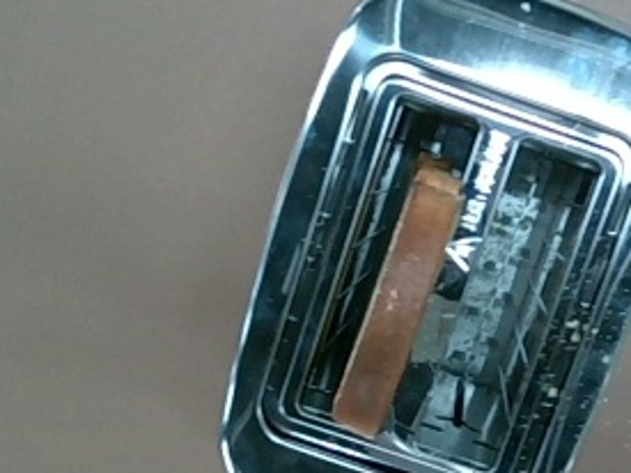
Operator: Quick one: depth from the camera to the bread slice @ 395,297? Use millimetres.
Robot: 315 mm
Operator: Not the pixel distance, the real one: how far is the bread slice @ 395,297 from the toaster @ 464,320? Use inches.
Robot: 2.9 in
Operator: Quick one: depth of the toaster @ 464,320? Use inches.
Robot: 14.8 in
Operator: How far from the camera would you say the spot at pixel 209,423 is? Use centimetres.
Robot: 57.6 cm
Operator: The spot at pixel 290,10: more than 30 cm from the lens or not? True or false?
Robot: True
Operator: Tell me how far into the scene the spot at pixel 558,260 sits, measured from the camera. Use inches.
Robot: 14.1 in
